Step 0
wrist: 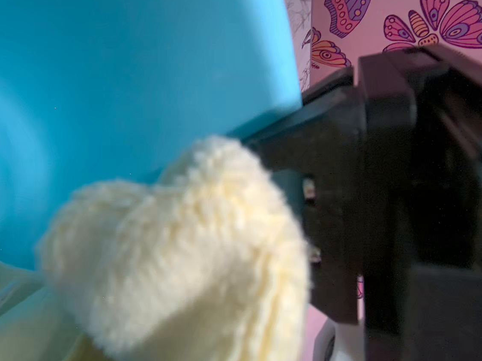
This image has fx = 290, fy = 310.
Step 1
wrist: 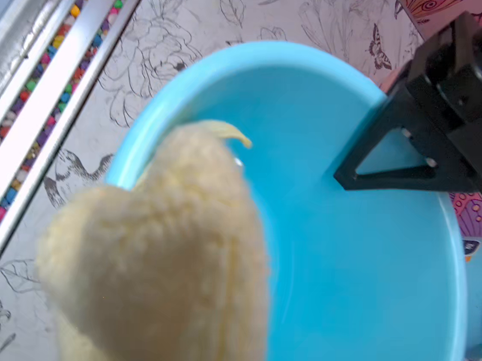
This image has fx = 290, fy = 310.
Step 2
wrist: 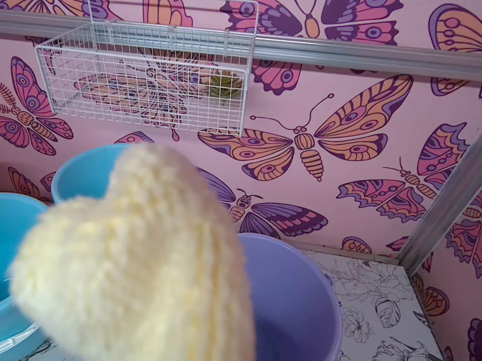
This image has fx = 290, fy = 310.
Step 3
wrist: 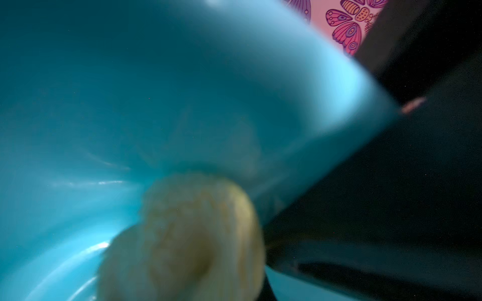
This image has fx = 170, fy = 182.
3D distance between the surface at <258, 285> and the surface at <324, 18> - 68 centimeters
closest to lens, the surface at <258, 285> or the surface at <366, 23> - the surface at <258, 285>
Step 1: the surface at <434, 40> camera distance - 19 centimeters
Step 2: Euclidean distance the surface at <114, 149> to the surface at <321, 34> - 43 centimeters
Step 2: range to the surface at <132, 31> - 46 centimeters
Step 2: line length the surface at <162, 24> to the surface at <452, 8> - 43 centimeters
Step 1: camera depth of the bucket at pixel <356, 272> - 23 centimeters
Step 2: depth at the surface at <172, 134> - 60 centimeters
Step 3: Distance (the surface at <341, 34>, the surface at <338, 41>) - 2 centimeters
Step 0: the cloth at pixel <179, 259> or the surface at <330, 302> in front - the cloth at pixel <179, 259>
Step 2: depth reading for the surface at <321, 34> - 49 centimeters
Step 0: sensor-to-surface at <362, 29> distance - 67 centimeters
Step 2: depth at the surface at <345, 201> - 65 centimeters
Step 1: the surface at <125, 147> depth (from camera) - 11 centimeters
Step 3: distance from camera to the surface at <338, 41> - 54 centimeters
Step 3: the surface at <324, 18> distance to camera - 53 centimeters
